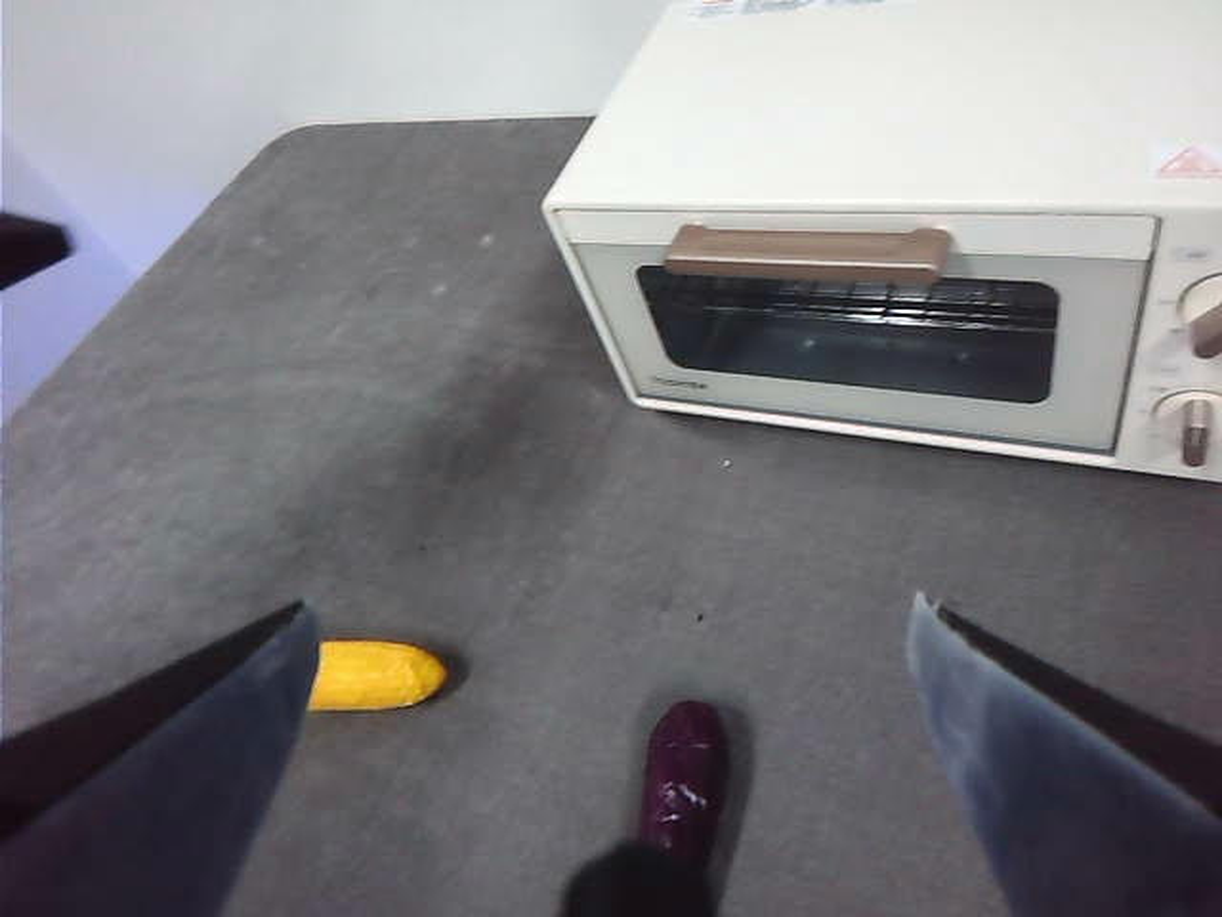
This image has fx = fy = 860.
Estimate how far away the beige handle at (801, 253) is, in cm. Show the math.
Actual size ≈ 12.9 cm
Endpoints: (669, 252), (946, 256)
Size in the image = √((946 - 669)² + (256 - 252)²) = 277 px
Distance = focal length × actual size / size in the image = 860 × 12.9 / 277 = 40.1 cm
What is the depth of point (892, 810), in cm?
42.2
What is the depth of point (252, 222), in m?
0.960
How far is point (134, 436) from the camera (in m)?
0.784
